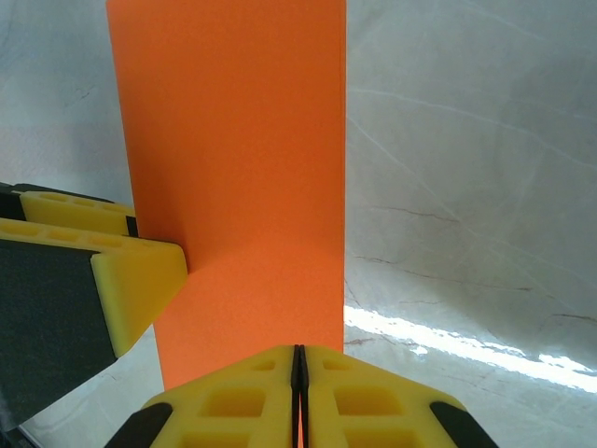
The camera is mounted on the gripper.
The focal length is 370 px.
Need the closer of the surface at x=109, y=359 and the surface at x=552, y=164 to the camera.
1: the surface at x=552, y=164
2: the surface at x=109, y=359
1
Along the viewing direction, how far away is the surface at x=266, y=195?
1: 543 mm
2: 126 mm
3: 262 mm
2
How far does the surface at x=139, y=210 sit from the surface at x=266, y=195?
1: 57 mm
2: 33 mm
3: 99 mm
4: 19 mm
1
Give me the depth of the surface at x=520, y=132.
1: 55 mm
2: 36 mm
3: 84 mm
3
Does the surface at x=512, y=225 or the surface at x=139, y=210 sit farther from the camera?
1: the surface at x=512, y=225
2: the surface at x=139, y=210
2
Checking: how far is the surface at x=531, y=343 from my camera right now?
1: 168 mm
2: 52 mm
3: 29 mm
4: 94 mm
4
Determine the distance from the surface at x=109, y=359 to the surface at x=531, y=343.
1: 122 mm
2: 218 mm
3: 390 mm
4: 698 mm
1
